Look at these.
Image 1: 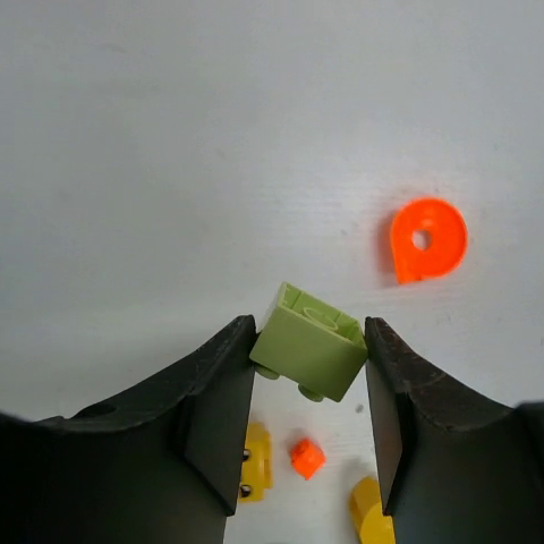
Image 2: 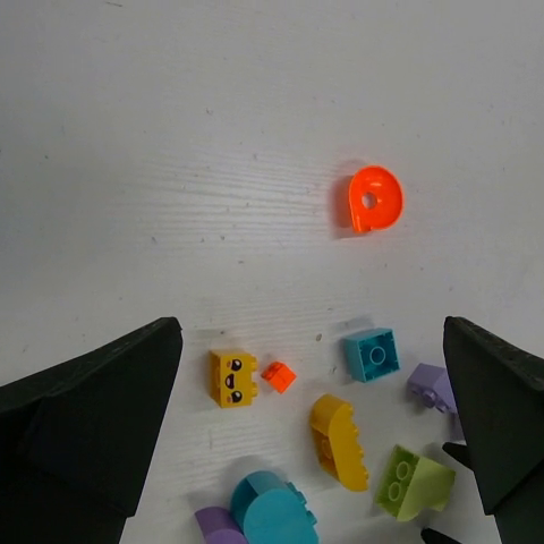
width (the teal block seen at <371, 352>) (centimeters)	3.8
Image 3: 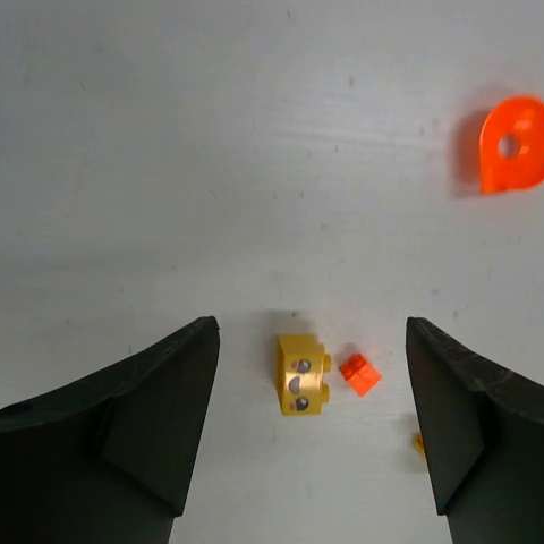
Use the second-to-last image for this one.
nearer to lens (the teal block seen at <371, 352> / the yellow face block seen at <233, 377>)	yellow face block
